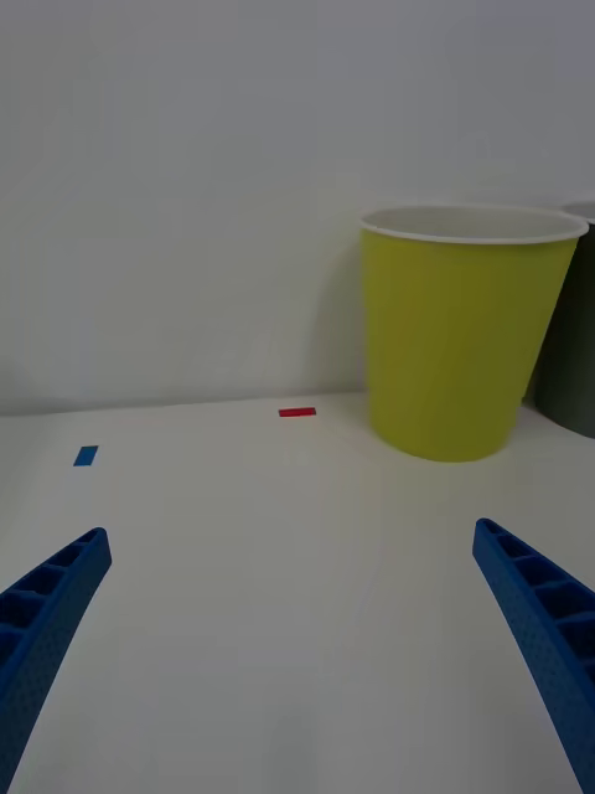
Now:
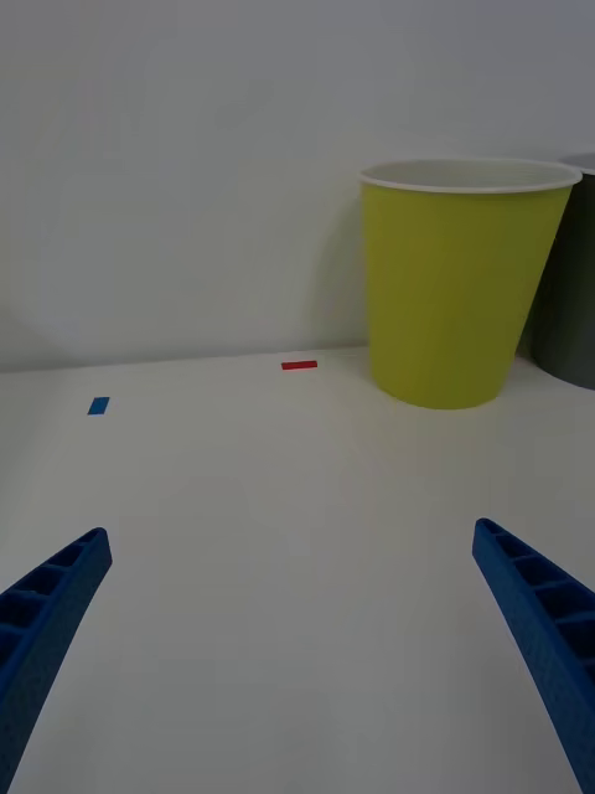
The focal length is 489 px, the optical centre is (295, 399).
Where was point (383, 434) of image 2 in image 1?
[384, 489]
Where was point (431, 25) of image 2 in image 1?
[432, 78]
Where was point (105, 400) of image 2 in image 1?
[94, 449]
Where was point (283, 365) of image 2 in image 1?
[280, 412]
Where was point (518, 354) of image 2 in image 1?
[524, 404]
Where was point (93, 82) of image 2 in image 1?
[92, 128]
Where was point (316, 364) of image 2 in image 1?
[314, 411]
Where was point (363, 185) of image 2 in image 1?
[364, 232]
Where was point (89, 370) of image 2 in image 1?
[79, 414]
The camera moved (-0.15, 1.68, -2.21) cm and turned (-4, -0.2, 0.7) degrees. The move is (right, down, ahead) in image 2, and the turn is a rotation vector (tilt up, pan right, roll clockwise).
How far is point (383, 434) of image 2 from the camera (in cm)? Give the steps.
In image 1: (384, 489)
Lens distortion: small
Without the rotation = (384, 489) rotated by (4, 0.2, -0.7) degrees = (386, 453)
Shift in y = 453 - 434 = 19 px
Pixels from centre = 453 - 399 = 54 px
Depth = (focal length * move down - pixels from centre * move ahead) / shift = (489 * 1.68 - 54 * (-2.21)) / 19 = (821.52 - (-119.34)) / 19 = 940.86 / 19 = 49.5 cm
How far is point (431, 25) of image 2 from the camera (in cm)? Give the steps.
In image 1: (432, 78)
Lens distortion: small
Without the rotation = (432, 78) rotated by (4, 0.2, -0.7) degrees = (437, 25)
Shift in x = 437 - 431 = 6 px, too small to triangulate
Depth: about 48.8 cm
